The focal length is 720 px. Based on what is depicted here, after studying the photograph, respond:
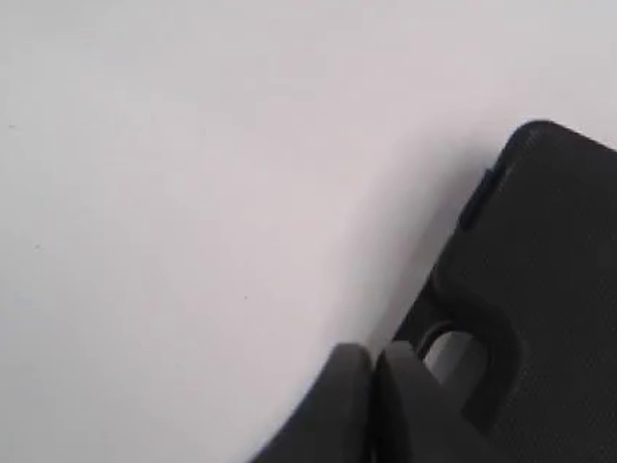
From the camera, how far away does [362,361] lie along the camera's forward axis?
0.11 meters

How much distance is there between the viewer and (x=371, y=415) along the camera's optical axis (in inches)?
4.00

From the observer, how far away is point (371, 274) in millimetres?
320

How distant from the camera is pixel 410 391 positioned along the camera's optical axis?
97 millimetres

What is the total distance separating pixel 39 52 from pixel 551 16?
0.25 m

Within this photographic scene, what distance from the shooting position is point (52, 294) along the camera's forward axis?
0.34 meters

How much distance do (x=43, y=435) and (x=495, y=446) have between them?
0.647 ft

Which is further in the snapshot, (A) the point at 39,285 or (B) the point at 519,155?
(A) the point at 39,285

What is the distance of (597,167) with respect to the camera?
268 mm

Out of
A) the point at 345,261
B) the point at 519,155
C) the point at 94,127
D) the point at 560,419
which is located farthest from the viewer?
the point at 94,127

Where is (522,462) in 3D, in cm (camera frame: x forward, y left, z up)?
(24.7, -7.4, -8.0)

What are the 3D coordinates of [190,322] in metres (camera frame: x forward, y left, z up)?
(0.329, 0.052, -0.041)

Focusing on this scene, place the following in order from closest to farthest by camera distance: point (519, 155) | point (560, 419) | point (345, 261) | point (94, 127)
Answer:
point (560, 419), point (519, 155), point (345, 261), point (94, 127)

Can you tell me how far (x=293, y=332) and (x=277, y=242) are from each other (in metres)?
0.04

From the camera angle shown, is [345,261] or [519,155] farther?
[345,261]

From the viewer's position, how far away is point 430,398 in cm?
9.5

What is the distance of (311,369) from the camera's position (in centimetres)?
31.5

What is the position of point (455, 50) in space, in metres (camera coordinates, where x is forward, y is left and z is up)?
(0.338, -0.069, 0.085)

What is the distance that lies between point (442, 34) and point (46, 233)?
0.21 metres

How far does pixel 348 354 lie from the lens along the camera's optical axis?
11.3cm

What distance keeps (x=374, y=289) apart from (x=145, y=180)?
0.12 m

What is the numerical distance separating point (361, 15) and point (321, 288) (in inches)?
5.28
